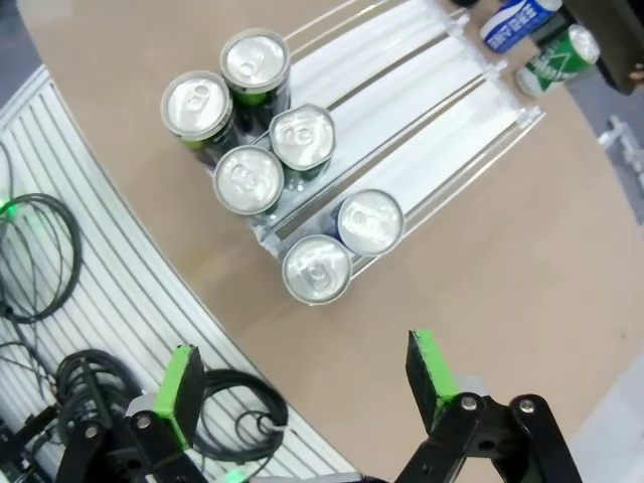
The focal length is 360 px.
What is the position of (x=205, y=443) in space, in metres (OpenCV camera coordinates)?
(-0.198, 0.329, 0.541)

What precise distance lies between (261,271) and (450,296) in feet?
0.749

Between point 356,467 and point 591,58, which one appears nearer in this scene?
point 591,58

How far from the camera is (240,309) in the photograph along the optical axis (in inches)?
15.87

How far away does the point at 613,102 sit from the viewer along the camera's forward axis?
3.571ft

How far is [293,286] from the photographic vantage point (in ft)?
0.882

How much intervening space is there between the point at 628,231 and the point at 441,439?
0.626 meters

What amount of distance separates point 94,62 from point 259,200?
347 millimetres

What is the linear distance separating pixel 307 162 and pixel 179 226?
201 millimetres

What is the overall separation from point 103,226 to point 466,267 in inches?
21.33

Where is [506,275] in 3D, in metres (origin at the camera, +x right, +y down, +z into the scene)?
(0.240, 0.033, 0.436)

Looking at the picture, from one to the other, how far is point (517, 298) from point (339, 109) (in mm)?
333

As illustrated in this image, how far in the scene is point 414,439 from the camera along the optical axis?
1.418ft

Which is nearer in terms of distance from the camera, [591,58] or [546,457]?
[546,457]

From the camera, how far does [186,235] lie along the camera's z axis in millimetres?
394

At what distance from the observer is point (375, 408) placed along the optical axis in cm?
42.4

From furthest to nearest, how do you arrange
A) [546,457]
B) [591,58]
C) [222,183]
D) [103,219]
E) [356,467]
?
[103,219], [356,467], [591,58], [222,183], [546,457]

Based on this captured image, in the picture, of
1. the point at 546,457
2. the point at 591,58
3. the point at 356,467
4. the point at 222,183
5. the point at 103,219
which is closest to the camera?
the point at 546,457

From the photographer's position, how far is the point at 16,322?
0.492 metres

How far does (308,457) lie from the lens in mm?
564

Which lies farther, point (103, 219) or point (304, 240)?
point (103, 219)

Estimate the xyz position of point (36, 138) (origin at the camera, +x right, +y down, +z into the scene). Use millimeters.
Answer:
(-516, -201, 496)

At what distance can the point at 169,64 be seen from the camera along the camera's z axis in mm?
383
